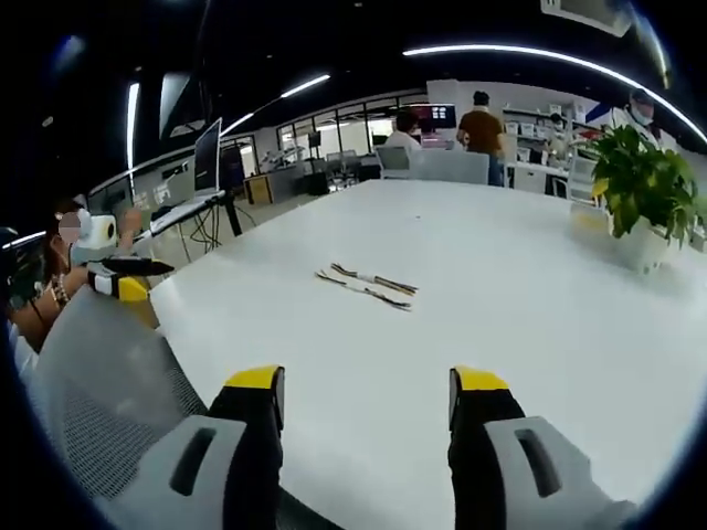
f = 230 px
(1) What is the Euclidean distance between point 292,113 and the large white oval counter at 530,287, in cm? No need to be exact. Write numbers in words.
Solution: six hundred ninety-three centimetres
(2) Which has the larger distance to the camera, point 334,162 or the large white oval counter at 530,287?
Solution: point 334,162
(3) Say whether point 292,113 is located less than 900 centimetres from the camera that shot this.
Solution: yes
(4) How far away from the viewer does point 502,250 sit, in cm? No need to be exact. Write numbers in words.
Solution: thirty-nine centimetres
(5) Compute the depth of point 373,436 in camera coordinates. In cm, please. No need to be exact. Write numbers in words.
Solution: fifteen centimetres
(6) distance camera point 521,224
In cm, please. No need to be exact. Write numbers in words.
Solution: fifty centimetres
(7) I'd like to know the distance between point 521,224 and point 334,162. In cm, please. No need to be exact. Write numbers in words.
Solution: five hundred sixty-one centimetres
